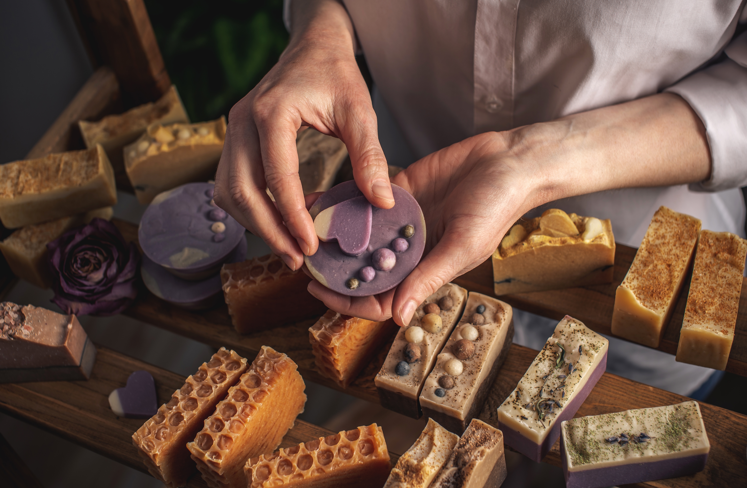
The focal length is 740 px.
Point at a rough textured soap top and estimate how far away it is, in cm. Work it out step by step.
Position in the image: (635, 436)
Endpoints: (566, 444), (704, 428)
Size in the image = √((704 - 566)² + (444 - 428)²) = 139 px
True size ≈ 7.6 cm
Depth = focal length × true size / size in the image = 740 × 7.6 / 139 = 40.5 cm
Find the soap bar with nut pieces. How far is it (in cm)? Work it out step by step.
Position in the image: (469, 363)
Endpoints: (441, 423), (497, 300)
Size in the image = √((497 - 441)² + (423 - 300)²) = 135 px
True size ≈ 8.0 cm
Depth = focal length × true size / size in the image = 740 × 8.0 / 135 = 43.9 cm
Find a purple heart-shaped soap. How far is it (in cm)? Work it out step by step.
Position in the image: (135, 397)
Endpoints: (116, 415), (152, 379)
Size in the image = √((152 - 116)² + (415 - 379)²) = 51 px
True size ≈ 3.2 cm
Depth = focal length × true size / size in the image = 740 × 3.2 / 51 = 46.4 cm
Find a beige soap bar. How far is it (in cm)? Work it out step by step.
Position in the image: (655, 278)
Endpoints: (630, 339), (680, 214)
Size in the image = √((680 - 630)² + (339 - 214)²) = 135 px
True size ≈ 8.5 cm
Depth = focal length × true size / size in the image = 740 × 8.5 / 135 = 46.6 cm
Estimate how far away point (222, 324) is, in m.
0.51
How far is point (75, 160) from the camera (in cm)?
56.7
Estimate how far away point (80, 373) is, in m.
0.48
